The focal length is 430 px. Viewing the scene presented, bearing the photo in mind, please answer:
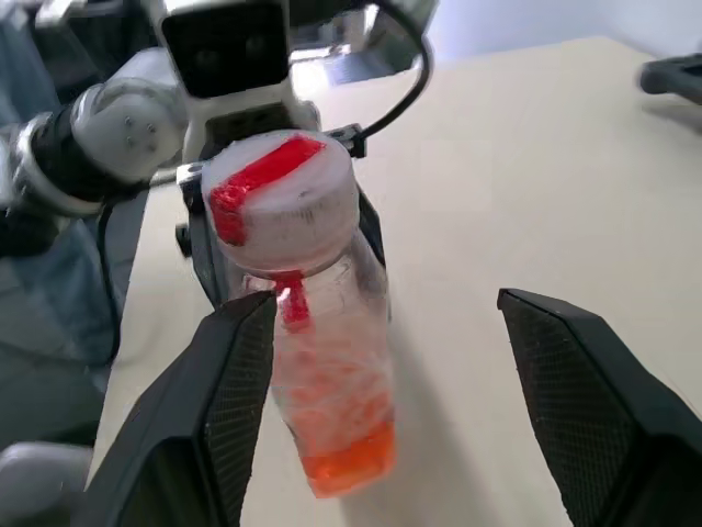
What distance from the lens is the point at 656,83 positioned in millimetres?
500

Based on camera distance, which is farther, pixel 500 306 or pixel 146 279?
pixel 146 279

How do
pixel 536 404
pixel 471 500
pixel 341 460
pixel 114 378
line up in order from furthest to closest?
pixel 114 378 → pixel 471 500 → pixel 341 460 → pixel 536 404

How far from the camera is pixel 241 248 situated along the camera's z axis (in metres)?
0.106

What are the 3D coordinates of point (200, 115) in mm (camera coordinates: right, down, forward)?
(-59, -60, 174)

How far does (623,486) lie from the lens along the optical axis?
61 mm

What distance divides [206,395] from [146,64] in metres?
0.259

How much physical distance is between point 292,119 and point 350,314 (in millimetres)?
103

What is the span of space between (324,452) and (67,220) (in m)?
0.268

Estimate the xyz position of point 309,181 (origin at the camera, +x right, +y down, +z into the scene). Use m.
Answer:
(-0.009, -0.020, 0.103)

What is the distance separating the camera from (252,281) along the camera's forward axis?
0.399 feet

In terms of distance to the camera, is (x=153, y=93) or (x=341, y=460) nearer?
(x=341, y=460)

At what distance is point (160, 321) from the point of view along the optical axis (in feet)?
1.212

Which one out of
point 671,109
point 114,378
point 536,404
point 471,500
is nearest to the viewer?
point 536,404

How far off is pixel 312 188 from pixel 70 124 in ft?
0.766

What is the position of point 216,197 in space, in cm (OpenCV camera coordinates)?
(-3.0, -1.6, 10.1)

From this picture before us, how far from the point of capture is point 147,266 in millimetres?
421

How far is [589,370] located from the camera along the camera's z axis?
0.222 ft

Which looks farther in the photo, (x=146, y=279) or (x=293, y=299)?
(x=146, y=279)

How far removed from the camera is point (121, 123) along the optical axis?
25.4cm

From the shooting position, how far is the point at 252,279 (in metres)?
0.120

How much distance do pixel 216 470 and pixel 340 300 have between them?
0.066 meters

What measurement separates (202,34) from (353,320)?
0.105m
